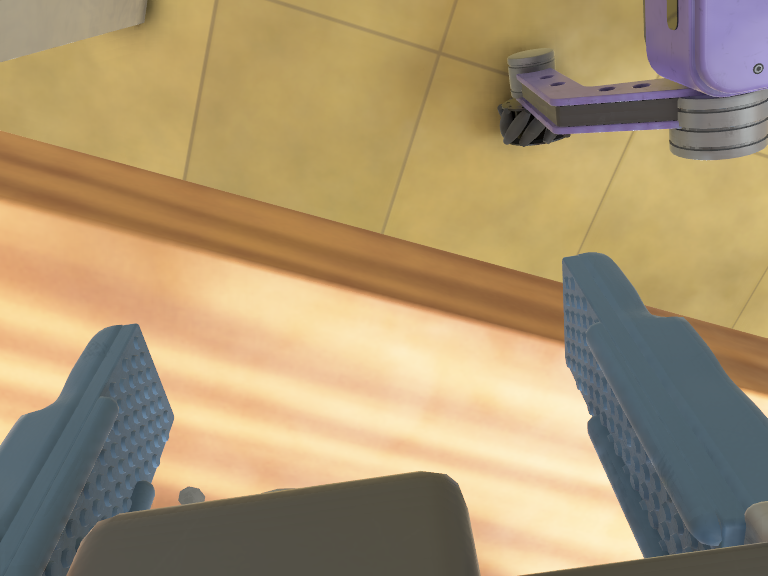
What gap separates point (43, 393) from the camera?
19.7 cm

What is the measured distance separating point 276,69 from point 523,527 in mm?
819

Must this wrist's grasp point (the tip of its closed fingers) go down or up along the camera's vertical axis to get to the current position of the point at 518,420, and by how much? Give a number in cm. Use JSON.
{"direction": "down", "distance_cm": 2.8}

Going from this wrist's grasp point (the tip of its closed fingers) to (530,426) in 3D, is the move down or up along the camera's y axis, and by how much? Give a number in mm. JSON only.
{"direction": "down", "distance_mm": 30}

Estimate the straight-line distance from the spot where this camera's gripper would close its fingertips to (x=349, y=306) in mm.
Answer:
31

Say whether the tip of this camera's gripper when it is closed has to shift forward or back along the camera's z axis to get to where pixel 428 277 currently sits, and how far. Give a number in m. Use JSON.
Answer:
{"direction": "forward", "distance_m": 0.050}

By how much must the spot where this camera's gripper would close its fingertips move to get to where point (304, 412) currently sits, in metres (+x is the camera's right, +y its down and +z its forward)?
(-0.018, 0.025, 0.045)

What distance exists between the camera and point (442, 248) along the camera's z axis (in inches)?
41.18

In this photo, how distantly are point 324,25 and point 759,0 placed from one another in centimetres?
54.0

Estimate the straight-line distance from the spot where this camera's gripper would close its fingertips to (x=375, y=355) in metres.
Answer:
0.038

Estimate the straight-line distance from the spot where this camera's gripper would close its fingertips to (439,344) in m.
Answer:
0.042

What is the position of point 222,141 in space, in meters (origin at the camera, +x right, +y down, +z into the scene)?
(-0.229, -0.208, 0.967)

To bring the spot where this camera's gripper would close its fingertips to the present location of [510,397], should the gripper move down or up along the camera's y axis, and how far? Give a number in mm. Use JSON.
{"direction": "down", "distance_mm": 20}

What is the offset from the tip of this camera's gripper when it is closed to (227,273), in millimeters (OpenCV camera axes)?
(-36, -16, 25)

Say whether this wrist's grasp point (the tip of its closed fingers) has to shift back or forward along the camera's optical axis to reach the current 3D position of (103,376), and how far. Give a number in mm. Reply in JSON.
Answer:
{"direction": "back", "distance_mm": 23}

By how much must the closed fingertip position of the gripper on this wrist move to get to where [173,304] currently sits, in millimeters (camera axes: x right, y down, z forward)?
(-51, -8, 28)

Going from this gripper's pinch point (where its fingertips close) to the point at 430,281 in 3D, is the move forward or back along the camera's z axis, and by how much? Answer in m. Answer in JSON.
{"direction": "forward", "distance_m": 0.048}

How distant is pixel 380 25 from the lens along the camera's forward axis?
0.906 metres

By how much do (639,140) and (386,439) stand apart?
2.936ft

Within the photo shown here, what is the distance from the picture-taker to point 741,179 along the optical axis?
3.316 feet
